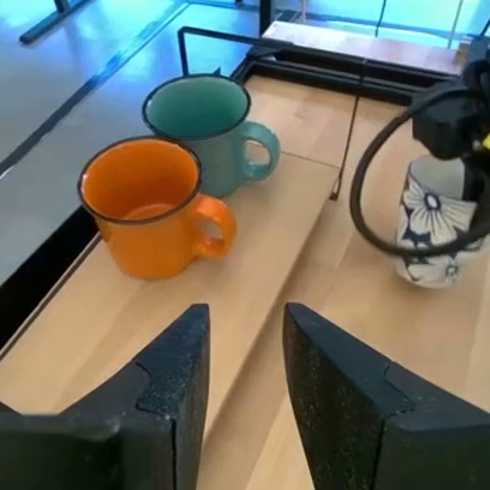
[request] How far apart are the jaw tips and the small orange mug @ column 139, row 181, in millimeters? Tell me briefly.
[reply] I estimate 360 millimeters.
[request] How far forward until the jaws are level with the teal mug @ column 195, row 109, in millimeters? Tell me briefly.
[reply] 423 millimeters.
[request] Along the gripper's pointing direction, would the handle @ column 212, row 209 lie beyond a 500 millimeters advance?
[reply] no
[request] You're trying to reach the teal mug @ column 195, row 109. Move left or right? Tell me briefly.
[reply] The answer is left.
